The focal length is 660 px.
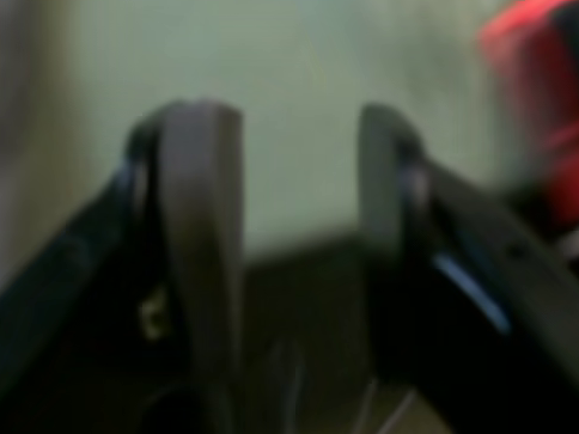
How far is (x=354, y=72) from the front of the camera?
0.584 ft

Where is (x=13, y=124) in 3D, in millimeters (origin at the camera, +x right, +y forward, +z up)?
(-79, 189, 27)

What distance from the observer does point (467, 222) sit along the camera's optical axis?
8.5cm

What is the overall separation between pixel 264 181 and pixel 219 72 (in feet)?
0.11

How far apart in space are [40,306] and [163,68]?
124mm

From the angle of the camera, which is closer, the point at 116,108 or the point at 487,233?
the point at 487,233

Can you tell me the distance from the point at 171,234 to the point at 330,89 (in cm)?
9.9

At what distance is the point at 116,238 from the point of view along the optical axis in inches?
3.35

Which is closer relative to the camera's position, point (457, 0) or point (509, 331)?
point (509, 331)

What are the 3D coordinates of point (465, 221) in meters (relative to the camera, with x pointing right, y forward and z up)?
(0.023, 0.086, -0.001)

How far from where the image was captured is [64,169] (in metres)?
0.18

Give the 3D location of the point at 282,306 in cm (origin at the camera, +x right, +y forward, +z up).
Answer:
(-0.2, 17.5, -2.4)

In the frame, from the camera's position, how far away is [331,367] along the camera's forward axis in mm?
172

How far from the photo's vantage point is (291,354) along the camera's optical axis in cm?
17.4

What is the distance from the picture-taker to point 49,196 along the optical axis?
7.17 inches

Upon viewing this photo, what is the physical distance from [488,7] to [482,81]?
2.1 cm

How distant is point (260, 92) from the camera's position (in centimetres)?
18.1

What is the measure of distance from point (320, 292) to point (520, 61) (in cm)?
8.0

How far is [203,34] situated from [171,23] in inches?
0.40

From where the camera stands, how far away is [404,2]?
17.8 cm
